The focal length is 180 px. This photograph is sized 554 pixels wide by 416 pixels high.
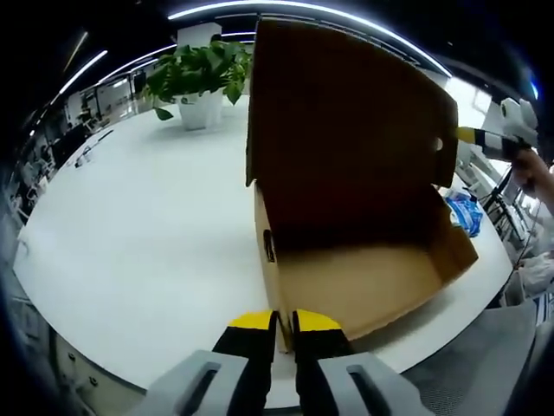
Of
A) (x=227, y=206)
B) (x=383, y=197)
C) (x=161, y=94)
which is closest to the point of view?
(x=383, y=197)

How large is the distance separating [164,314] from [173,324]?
1.7 cm

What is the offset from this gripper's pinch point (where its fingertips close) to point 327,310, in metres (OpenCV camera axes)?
(0.047, 0.039, 0.052)

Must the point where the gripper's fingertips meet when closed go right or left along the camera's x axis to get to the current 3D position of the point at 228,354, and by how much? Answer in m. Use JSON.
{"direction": "left", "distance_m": 0.022}

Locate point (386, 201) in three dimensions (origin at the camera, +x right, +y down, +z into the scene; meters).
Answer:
(0.139, -0.034, 0.223)

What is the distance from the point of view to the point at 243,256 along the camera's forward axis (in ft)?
0.730

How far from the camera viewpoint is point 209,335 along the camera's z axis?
0.156m

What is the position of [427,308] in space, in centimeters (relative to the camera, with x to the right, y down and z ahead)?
(21.0, 12.3, 18.9)

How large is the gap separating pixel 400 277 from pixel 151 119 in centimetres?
105.6

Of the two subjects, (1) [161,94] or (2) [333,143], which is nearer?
(2) [333,143]

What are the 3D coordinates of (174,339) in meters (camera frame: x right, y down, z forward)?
(-0.122, 0.124, 0.144)

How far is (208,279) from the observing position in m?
0.197

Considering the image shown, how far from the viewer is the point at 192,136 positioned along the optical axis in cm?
43.2

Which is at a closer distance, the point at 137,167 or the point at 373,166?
the point at 373,166

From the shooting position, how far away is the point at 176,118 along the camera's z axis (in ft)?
1.826

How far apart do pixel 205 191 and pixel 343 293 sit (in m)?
0.264

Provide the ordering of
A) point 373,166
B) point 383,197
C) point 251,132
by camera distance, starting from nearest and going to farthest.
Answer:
point 251,132
point 373,166
point 383,197

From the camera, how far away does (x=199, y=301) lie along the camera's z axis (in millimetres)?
179

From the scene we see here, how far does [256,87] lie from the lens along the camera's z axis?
0.411 feet

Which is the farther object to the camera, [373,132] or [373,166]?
[373,166]

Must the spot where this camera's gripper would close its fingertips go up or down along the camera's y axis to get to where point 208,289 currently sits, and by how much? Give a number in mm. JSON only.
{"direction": "down", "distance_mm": 23}

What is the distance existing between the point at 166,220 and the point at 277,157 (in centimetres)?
20.1

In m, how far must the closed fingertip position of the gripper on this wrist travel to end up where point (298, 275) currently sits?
0.078

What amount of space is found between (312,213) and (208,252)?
0.141 m

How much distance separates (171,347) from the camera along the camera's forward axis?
0.450 ft

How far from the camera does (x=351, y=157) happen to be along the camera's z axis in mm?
184

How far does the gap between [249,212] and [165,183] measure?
19.5 cm
